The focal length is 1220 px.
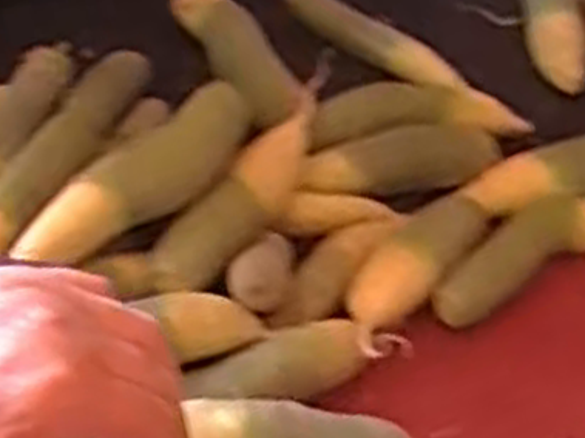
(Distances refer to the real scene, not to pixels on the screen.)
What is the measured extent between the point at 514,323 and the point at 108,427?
0.697 m

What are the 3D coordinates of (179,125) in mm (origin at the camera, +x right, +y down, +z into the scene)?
(-94, -78, 1016)

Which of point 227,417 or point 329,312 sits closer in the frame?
point 227,417

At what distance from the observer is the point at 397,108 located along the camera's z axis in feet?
3.757

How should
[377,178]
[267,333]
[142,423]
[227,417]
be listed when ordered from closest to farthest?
[142,423], [227,417], [267,333], [377,178]

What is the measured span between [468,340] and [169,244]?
0.260 m

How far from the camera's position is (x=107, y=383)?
375 mm

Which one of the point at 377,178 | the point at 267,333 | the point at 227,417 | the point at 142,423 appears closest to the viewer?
the point at 142,423

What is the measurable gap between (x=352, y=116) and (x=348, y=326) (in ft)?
0.762

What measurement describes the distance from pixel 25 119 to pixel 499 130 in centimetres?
44.4

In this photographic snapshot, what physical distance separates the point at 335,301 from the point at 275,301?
5.2 cm

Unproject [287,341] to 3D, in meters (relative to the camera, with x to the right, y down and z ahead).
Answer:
(-0.004, 0.097, 0.966)

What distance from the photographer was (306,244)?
3.543ft

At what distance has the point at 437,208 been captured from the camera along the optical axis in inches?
42.90

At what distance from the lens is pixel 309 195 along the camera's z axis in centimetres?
107.8

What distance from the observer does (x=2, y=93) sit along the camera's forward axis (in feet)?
3.717

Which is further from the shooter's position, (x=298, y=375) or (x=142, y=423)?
(x=298, y=375)

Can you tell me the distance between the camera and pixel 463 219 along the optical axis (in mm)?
1075

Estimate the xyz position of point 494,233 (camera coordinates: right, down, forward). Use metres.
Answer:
(0.174, 0.013, 1.076)

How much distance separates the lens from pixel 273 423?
881 mm

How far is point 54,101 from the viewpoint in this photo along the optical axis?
1.108 m

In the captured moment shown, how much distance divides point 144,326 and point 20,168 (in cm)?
63.6

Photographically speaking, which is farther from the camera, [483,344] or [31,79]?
[31,79]
